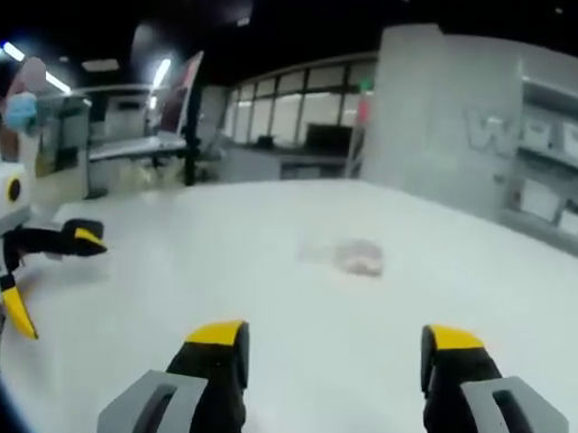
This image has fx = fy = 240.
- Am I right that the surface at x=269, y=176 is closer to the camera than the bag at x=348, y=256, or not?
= no
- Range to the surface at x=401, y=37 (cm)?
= 198.3
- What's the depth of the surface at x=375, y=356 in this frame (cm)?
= 17.1
